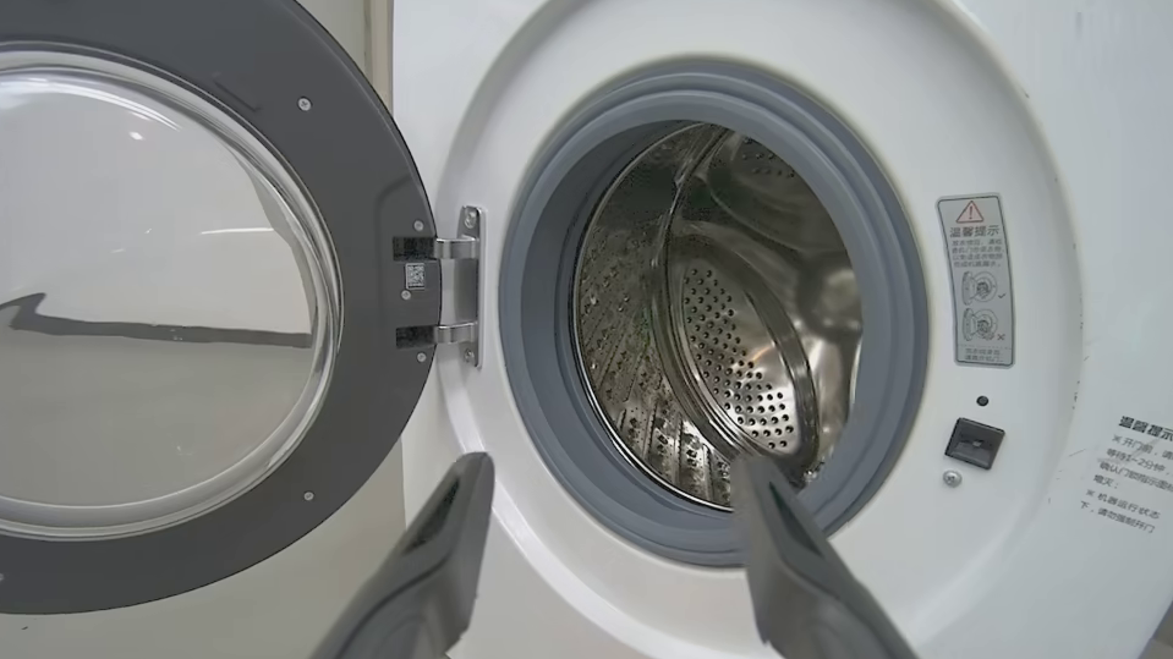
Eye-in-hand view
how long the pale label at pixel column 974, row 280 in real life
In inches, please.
3.3
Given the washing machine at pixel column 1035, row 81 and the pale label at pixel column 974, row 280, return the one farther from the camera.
pale label
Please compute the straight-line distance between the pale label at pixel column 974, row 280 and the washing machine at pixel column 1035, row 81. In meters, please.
0.089
